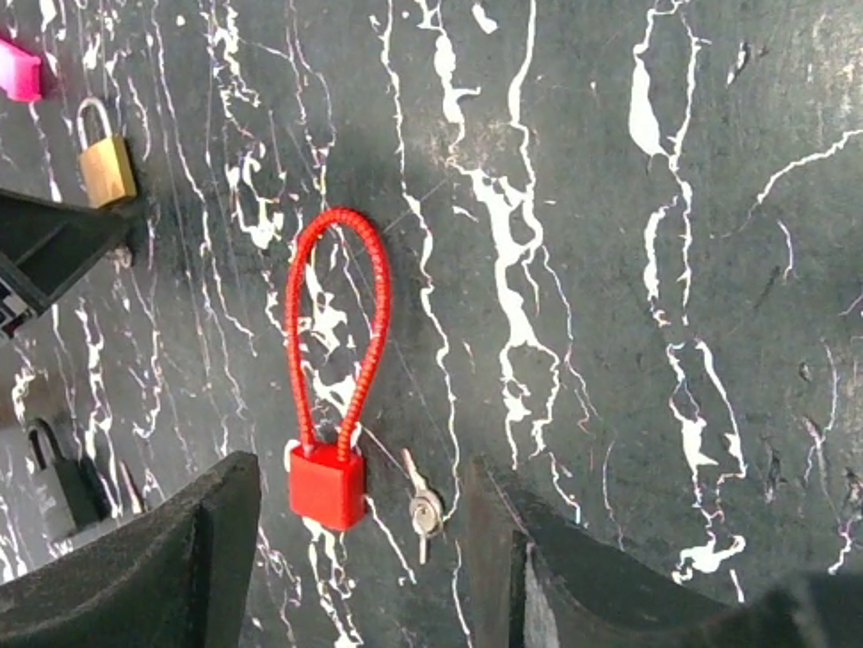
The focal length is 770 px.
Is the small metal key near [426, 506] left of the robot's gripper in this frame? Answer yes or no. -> No
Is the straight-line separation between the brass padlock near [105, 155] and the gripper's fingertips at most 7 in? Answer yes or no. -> No
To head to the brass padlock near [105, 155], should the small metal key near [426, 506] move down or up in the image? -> Up
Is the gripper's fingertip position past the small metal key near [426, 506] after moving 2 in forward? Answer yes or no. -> No
